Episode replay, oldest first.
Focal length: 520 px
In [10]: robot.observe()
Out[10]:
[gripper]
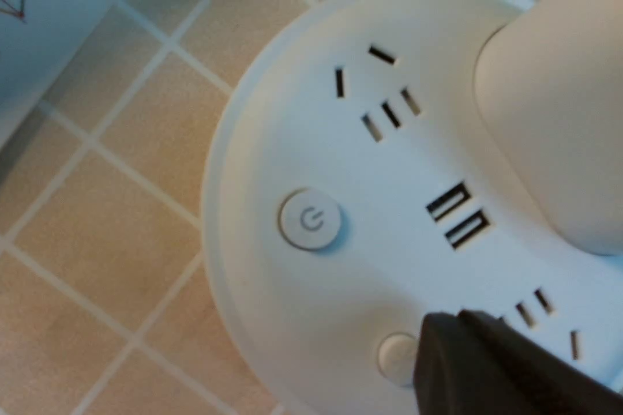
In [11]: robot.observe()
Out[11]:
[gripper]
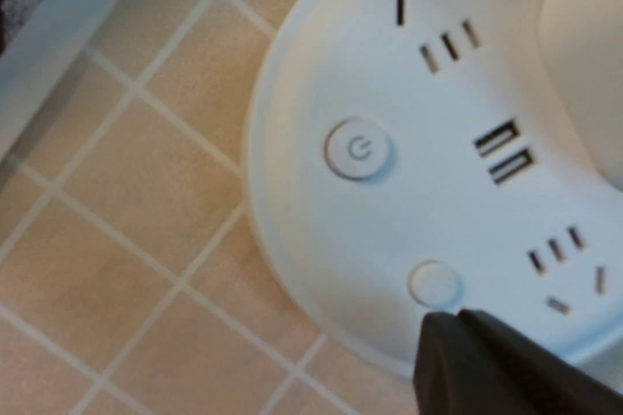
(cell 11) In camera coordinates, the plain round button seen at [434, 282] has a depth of 13.4cm.
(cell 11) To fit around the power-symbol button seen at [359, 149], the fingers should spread 1.6cm.
